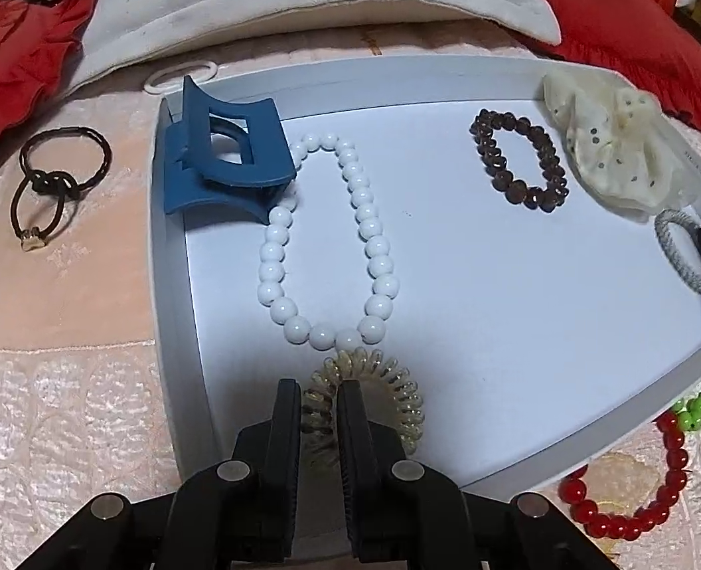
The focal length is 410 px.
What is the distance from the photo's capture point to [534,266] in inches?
6.82

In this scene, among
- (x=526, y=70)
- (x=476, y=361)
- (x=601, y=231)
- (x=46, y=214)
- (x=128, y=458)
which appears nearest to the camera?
(x=128, y=458)

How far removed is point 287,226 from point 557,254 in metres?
0.128

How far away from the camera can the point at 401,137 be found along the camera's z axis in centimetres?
21.5

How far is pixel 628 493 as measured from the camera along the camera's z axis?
0.121 m

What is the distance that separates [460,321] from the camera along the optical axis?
0.156 m

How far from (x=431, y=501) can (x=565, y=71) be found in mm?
291

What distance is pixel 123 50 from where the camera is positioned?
0.209 meters

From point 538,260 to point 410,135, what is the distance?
0.098 m

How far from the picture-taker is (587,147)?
0.201m

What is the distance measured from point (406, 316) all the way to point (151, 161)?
0.398 feet

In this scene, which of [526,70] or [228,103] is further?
[526,70]

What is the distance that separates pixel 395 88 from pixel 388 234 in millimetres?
108

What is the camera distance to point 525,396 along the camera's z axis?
0.462 ft

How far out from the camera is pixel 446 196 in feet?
0.630

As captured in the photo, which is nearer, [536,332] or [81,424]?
[81,424]

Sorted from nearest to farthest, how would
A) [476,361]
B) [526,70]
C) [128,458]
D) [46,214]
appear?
[128,458] → [476,361] → [46,214] → [526,70]

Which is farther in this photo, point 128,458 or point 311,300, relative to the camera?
point 311,300

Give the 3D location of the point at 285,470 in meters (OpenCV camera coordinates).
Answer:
(-0.013, 0.039, 0.079)

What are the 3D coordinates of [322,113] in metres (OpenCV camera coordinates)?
(-0.015, -0.099, 0.222)

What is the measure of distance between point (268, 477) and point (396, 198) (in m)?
0.142

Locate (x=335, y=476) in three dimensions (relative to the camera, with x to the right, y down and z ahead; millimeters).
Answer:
(-4, 62, 122)

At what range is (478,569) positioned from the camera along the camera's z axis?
52mm
